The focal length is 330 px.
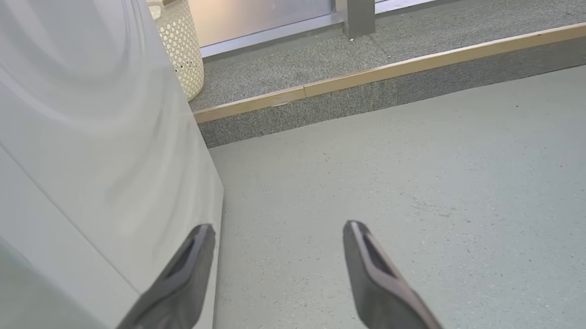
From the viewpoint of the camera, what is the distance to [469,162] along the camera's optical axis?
0.752 m

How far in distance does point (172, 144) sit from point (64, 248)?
0.938 feet

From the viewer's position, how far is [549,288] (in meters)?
0.505

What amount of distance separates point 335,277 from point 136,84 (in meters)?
0.446

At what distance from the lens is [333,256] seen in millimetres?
616

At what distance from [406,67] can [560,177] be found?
0.445 m

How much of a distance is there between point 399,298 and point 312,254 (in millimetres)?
563

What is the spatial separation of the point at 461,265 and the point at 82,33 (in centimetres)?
63.4

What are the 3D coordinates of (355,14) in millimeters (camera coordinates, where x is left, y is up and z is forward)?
(-190, 459, 1039)

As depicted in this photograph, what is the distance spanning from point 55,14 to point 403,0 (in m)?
1.104

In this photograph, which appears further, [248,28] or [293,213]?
[248,28]

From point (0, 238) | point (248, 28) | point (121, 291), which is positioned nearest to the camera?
point (0, 238)

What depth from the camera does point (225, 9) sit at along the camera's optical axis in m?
1.098

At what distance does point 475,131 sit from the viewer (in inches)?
32.78

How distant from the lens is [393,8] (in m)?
1.113

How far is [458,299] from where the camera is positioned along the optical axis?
51.5 cm

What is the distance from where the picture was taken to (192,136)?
2.057 ft

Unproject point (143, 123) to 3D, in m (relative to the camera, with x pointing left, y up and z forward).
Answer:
(0.199, 0.055, 0.429)

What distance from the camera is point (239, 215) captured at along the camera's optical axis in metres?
0.742

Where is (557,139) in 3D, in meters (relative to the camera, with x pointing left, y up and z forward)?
(-0.601, 0.057, 0.763)

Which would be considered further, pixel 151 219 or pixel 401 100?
pixel 401 100

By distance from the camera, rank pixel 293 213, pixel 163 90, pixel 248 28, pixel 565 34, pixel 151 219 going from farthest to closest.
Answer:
pixel 248 28 → pixel 565 34 → pixel 293 213 → pixel 163 90 → pixel 151 219

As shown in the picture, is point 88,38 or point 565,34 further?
point 565,34
